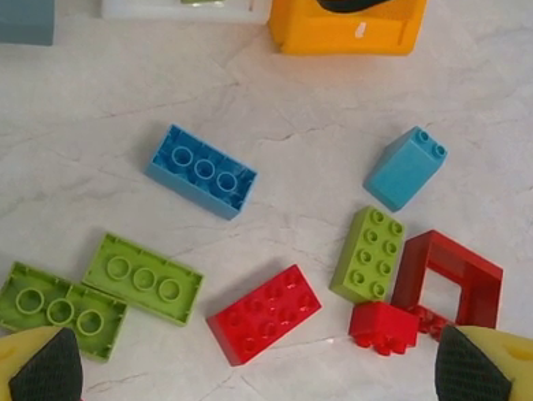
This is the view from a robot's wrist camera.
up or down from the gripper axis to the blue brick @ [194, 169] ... down
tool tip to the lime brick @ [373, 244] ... 285 mm
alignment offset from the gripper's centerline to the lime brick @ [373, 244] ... right 81 mm and down 143 mm
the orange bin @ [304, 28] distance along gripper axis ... 318 mm
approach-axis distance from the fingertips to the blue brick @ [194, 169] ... 228 mm
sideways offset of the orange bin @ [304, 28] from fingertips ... right 36 mm
